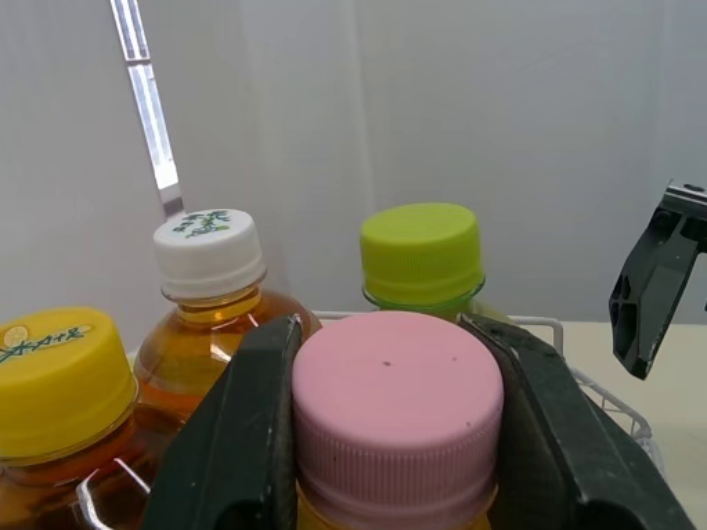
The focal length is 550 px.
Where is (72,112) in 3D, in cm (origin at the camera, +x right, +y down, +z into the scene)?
(-36.6, -19.8, 70.0)

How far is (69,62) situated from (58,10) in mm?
62

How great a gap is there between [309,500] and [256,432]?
0.021 m

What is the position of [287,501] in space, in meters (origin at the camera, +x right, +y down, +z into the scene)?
(-0.008, 0.029, 0.066)

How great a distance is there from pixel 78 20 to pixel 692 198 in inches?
30.06

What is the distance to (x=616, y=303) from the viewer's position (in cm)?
18.5

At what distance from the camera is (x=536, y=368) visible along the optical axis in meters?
0.076

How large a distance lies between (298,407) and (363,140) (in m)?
0.838

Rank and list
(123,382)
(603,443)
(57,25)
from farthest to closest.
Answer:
(57,25)
(123,382)
(603,443)

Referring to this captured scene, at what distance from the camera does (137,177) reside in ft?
2.602

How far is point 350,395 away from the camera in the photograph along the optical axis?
0.244ft

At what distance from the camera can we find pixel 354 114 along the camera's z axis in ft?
2.871

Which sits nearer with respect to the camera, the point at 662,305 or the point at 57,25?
the point at 662,305

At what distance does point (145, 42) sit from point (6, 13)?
0.204 meters

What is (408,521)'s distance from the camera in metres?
0.070

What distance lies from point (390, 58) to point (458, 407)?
0.845 m

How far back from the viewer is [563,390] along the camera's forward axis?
7.1 cm

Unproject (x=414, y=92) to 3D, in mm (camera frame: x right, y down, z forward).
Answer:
(93, -266, 854)

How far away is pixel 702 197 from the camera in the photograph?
6.94 inches

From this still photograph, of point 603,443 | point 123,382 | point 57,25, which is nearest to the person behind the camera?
point 603,443

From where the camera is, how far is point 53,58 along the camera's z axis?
2.198 ft

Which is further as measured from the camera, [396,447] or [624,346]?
[624,346]

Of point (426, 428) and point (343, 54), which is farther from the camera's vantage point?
point (343, 54)
